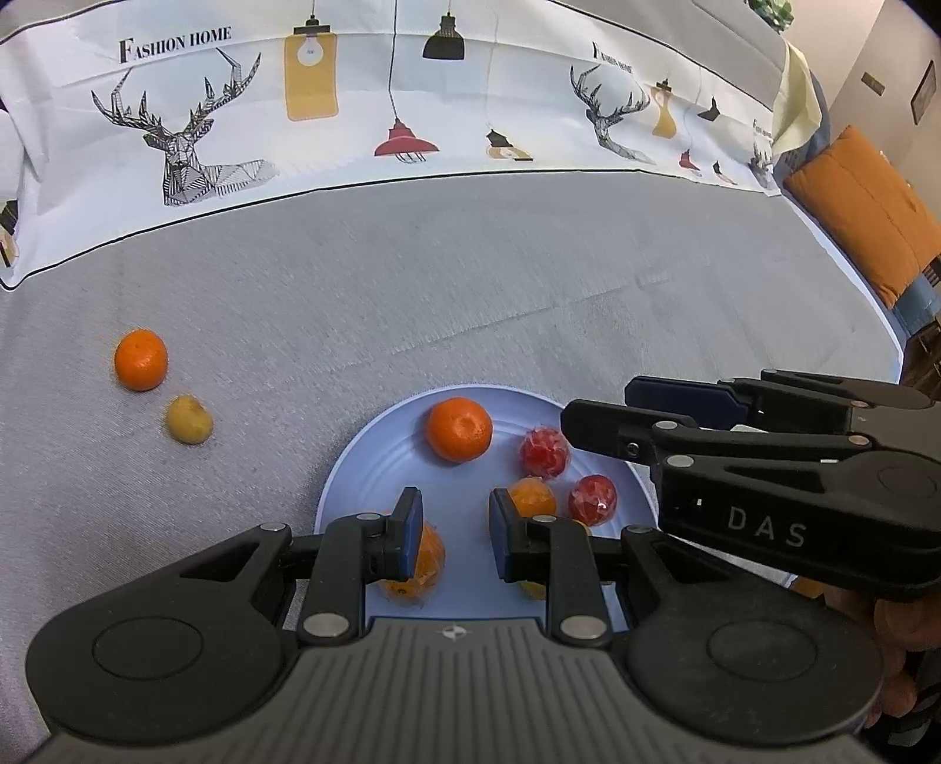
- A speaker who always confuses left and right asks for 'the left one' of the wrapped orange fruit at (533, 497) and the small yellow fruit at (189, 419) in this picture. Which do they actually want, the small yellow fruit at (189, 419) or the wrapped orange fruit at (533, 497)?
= the wrapped orange fruit
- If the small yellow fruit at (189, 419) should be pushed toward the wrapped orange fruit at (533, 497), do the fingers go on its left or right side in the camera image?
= left
